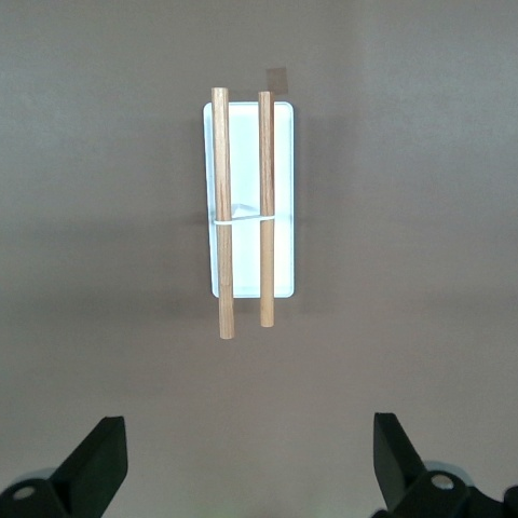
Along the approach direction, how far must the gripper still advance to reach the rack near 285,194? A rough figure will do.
36cm from the fingertips.

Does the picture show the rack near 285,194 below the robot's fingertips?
No.

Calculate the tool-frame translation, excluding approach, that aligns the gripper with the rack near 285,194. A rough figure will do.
Shift 2cm right and 12cm up.

